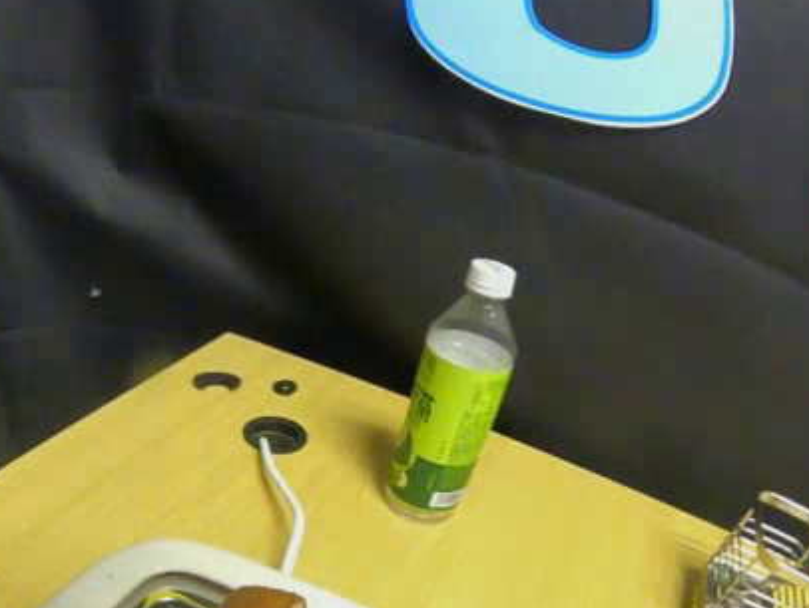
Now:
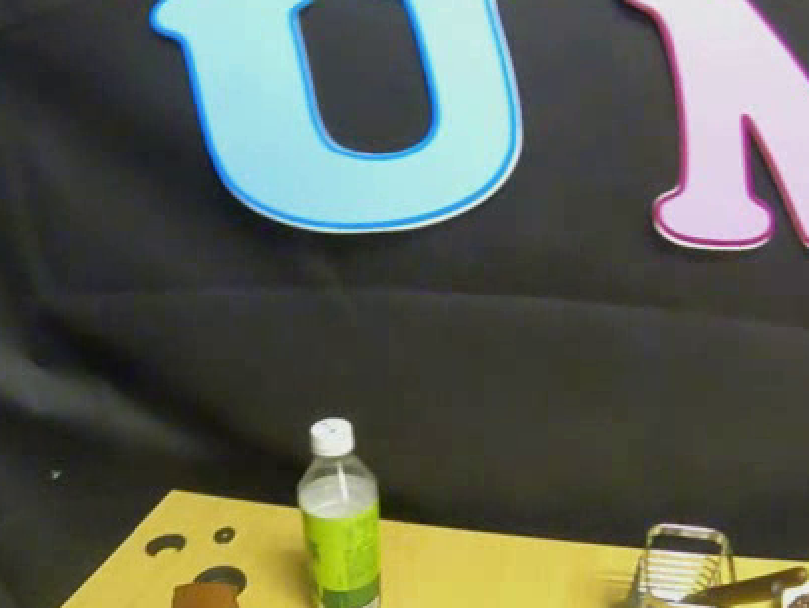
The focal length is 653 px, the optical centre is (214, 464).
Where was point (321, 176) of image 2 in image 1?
[518, 49]
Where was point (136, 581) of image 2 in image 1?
[171, 415]
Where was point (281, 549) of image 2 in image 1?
[349, 416]
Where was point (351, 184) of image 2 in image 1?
[546, 65]
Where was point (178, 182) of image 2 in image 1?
[356, 17]
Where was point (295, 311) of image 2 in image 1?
[442, 172]
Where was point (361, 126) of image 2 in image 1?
[573, 21]
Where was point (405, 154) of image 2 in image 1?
[611, 57]
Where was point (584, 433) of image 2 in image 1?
[692, 384]
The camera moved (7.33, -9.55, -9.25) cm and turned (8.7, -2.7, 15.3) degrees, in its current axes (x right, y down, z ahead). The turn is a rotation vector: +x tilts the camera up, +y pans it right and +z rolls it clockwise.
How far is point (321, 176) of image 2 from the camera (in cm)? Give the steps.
Same point in image 1: (518, 49)
Lens distortion: too large to triangulate
Estimated depth ≈ 55.2 cm
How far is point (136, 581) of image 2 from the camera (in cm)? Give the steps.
Same point in image 1: (171, 415)
Lens distortion: too large to triangulate
Estimated depth ≈ 67.4 cm
